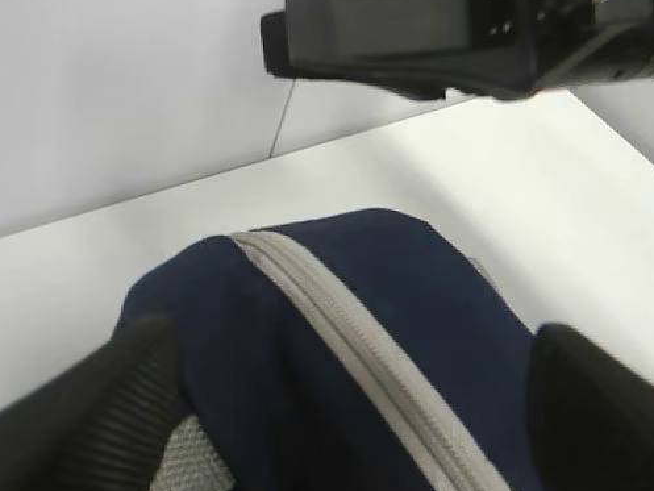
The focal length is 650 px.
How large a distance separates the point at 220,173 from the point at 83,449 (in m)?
0.45

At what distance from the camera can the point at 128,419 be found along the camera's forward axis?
0.10 m

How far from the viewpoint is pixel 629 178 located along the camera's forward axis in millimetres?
676

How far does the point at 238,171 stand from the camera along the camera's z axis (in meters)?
0.50

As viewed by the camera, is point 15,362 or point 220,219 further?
point 220,219

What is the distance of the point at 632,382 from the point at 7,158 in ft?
1.20

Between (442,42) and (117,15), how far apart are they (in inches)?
8.34

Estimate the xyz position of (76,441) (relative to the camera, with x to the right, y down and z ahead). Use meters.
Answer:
(-0.030, 0.024, 0.081)

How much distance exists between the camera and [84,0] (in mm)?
328

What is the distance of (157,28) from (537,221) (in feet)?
1.21

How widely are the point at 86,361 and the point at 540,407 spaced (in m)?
0.07

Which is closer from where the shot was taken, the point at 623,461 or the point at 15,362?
the point at 623,461

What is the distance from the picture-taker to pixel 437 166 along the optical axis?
591 mm

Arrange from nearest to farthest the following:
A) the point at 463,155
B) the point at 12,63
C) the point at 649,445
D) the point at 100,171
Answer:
the point at 649,445 → the point at 12,63 → the point at 100,171 → the point at 463,155

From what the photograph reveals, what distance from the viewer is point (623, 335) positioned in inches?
20.29

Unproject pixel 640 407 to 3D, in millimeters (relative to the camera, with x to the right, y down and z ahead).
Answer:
(42, 22, 88)

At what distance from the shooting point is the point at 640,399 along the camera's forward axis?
0.09 metres

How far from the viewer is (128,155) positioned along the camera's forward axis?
0.44 meters

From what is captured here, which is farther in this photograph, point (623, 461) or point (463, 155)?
point (463, 155)

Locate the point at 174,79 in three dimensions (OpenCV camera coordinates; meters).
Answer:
(-0.097, -0.105, 0.411)

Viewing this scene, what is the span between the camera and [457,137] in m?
0.63

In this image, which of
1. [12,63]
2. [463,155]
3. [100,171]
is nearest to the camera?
[12,63]

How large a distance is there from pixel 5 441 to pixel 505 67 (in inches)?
6.97
